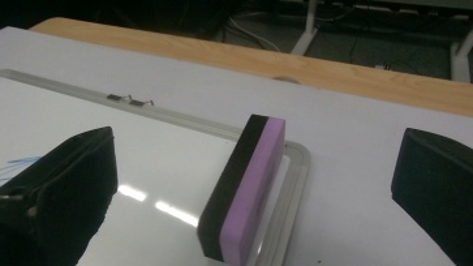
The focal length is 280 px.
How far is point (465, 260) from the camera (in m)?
0.068
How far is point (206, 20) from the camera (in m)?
1.753
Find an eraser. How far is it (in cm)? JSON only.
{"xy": [243, 192], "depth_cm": 18.1}
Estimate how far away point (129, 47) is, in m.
0.490
